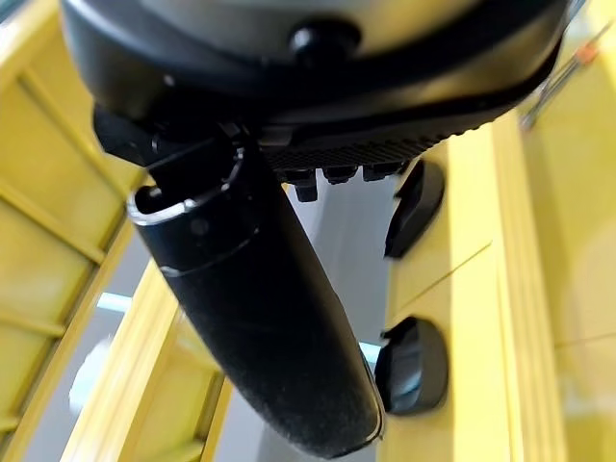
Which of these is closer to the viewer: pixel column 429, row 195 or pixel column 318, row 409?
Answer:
pixel column 318, row 409
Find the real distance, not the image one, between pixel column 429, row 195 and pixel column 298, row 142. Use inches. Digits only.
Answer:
21.4
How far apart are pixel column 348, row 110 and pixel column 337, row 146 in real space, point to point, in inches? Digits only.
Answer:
0.6
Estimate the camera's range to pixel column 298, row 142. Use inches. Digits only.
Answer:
2.6
